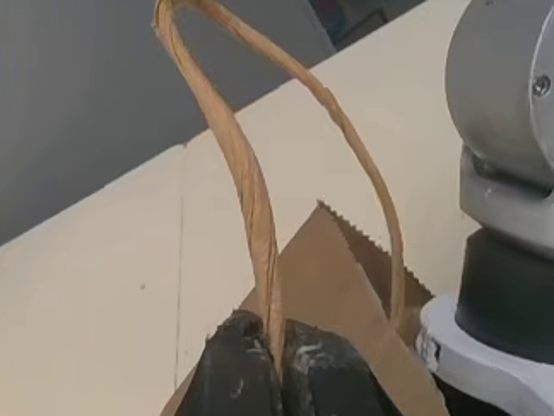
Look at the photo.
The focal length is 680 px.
What depth does the camera see pixel <476, 334> at?
[a] 811 millimetres [b] 382 millimetres [c] 1718 millimetres [d] 180 millimetres
d
What's the depth to pixel <498, 392>?
[a] 324 millimetres [b] 165 millimetres [c] 43 millimetres [d] 84 millimetres
b
how far away is pixel <250, 380> from the camera in this shot
[a] 74 millimetres [b] 39 millimetres
a
How far into the scene is pixel <508, 353>, counting from the camera?
[a] 101 millimetres [b] 290 millimetres [c] 171 millimetres [d] 492 millimetres
c
What's the depth of pixel <187, 170> in this frame?
[a] 975 millimetres [b] 570 millimetres
b
Can you measure pixel <445, 314> to pixel <498, 392>?
[a] 23 millimetres [b] 34 millimetres [c] 50 millimetres
b
need distance pixel <187, 170> to pixel <250, 380>
[a] 225 millimetres [b] 337 millimetres [c] 504 millimetres
c
